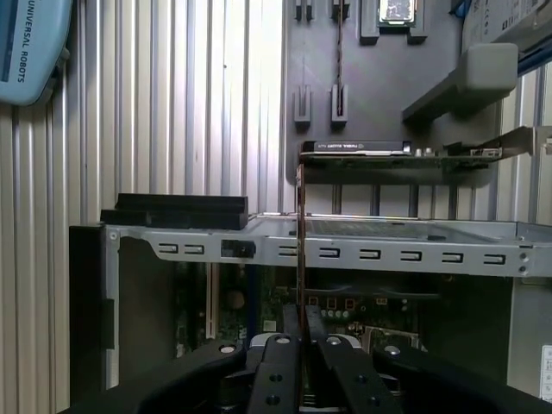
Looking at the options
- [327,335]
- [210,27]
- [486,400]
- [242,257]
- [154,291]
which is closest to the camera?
[486,400]

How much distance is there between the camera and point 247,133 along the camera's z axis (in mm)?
355

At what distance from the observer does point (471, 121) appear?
1.101ft

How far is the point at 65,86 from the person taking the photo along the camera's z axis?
1.197ft

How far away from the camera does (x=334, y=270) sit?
8.11 inches

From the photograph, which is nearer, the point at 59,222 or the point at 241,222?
the point at 241,222

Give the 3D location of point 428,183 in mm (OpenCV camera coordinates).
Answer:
(155, -28, 347)

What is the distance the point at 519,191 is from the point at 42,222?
0.508 m

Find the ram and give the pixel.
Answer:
[299,224]

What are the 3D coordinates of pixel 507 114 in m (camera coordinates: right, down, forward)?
(0.231, -0.096, 0.337)

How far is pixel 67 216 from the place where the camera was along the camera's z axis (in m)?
0.372

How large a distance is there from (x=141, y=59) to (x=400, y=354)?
373 millimetres

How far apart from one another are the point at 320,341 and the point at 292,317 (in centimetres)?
3.2

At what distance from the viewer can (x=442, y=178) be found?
1.134ft

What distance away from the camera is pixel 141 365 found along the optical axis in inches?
11.58

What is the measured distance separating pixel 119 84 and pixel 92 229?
22.8 centimetres

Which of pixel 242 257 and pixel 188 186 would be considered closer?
pixel 242 257

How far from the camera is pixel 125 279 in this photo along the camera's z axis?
0.216 meters
